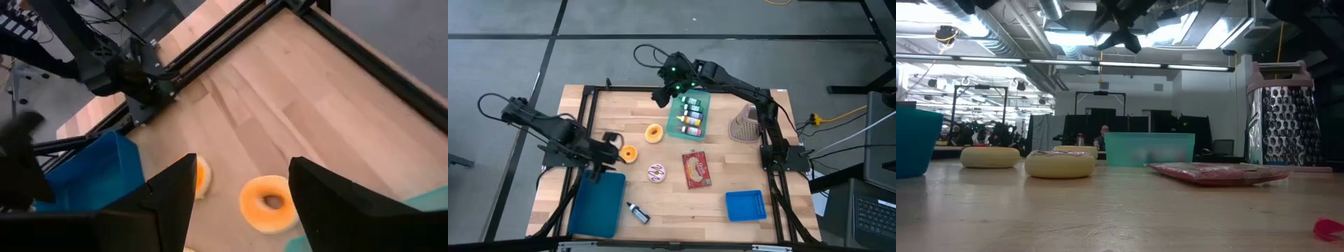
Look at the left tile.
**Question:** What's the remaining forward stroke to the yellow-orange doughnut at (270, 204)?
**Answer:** 7.6 inches

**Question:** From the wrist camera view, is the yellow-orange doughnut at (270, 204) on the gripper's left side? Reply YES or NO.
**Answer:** NO

